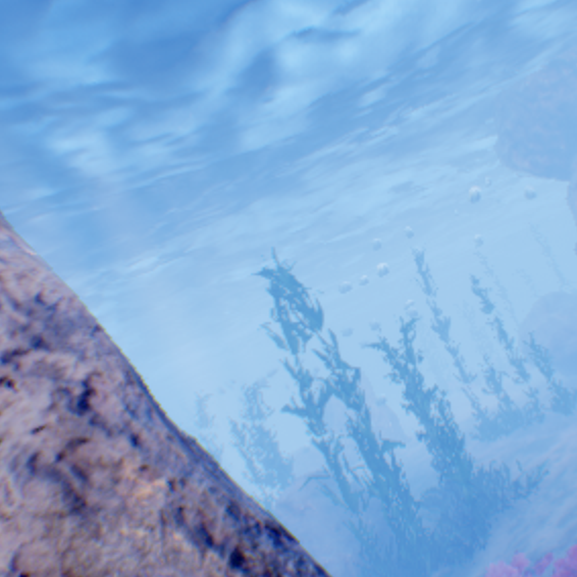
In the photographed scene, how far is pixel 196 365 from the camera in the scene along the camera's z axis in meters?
78.1

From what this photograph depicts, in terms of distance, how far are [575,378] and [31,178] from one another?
2139 centimetres

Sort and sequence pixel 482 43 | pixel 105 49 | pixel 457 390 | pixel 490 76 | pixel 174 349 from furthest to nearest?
pixel 174 349
pixel 457 390
pixel 490 76
pixel 482 43
pixel 105 49

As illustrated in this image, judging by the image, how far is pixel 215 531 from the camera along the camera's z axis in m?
2.71

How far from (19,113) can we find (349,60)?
9.01 metres

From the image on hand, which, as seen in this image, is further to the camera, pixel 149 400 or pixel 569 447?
pixel 569 447

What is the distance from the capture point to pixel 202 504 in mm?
2785

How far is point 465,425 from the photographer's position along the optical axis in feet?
92.6

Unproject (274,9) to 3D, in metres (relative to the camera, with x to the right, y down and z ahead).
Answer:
(-0.23, -6.75, 15.84)

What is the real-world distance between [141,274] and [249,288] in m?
14.6

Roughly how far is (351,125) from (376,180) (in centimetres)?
881

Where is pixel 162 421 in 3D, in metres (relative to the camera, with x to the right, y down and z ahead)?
(-0.52, 0.58, 3.07)

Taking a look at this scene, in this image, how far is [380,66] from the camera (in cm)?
2076

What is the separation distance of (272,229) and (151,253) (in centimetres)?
658

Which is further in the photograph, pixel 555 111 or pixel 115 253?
pixel 115 253

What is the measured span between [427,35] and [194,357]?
54.6 meters

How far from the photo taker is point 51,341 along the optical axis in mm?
3228

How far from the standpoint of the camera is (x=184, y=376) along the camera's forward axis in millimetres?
82814

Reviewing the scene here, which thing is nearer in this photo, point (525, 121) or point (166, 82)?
point (166, 82)

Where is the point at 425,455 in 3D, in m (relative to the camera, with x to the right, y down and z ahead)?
(5.56, 6.61, 25.58)

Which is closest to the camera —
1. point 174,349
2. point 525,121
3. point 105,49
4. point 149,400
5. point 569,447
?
point 149,400

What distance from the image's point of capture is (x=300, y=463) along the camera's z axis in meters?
34.9

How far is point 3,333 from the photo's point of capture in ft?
10.6
